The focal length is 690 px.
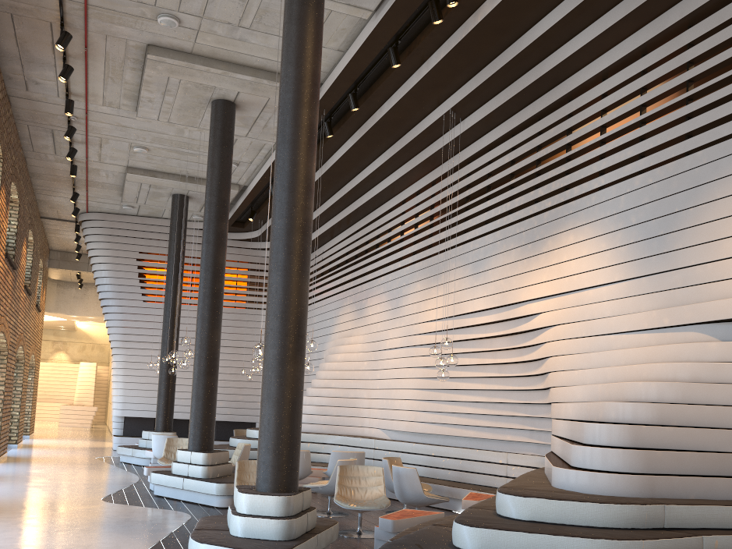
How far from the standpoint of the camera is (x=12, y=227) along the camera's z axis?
1373 cm

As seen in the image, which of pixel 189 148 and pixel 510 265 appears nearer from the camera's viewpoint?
pixel 510 265

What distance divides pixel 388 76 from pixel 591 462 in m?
6.26

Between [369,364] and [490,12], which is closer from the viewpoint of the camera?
[490,12]

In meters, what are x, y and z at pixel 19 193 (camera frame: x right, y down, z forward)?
(-6.84, -1.58, 13.72)

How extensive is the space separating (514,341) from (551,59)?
346 cm

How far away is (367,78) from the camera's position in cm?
1003

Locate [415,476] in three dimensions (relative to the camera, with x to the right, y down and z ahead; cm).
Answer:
(61, 247, 821)

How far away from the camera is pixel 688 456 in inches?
201

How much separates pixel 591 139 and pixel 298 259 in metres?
6.67

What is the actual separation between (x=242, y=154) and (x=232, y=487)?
22.1 feet

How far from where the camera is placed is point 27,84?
1083cm

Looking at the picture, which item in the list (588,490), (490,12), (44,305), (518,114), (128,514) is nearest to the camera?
(588,490)

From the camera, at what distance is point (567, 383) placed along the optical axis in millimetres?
7523

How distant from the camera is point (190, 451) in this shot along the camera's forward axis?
9.70 metres

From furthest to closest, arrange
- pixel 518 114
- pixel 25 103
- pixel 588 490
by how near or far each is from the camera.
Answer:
1. pixel 25 103
2. pixel 518 114
3. pixel 588 490

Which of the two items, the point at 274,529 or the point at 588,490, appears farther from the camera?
the point at 274,529

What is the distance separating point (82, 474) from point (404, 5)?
9.54m

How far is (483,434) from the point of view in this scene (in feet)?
33.1

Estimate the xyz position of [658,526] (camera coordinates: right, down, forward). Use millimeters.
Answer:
(2003, 1723, 4582)

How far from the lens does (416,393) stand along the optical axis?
1127 centimetres

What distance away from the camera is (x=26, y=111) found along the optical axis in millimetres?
11860

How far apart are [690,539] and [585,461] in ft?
3.13
